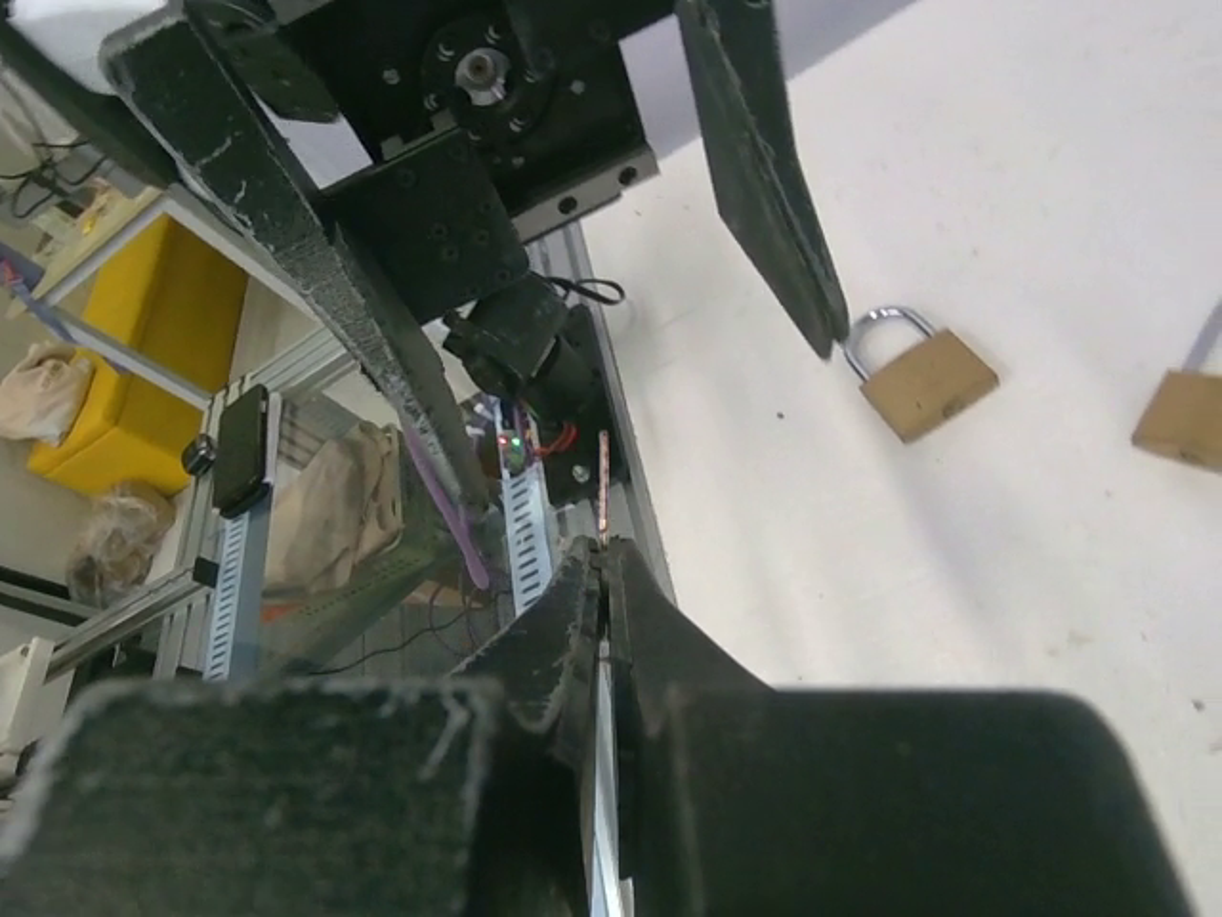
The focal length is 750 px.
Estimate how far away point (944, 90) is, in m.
0.586
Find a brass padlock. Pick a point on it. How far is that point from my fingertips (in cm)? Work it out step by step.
Where the fingertips would meet: at (606, 551), depth ~ 14.9 cm
Brass padlock: at (936, 381), depth ~ 45.6 cm
Forward = object depth - fingertip depth = 45.6 - 14.9 = 30.7 cm
Right of the fingertips ~ 20.0 cm
Down from the fingertips ~ -6.8 cm
Straight-line distance = sqrt(forward**2 + right**2 + down**2) = sqrt(30.7**2 + 20.0**2 + (-6.8)**2) = 37.3 cm
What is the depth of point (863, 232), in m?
0.561
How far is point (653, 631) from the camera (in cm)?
9.5
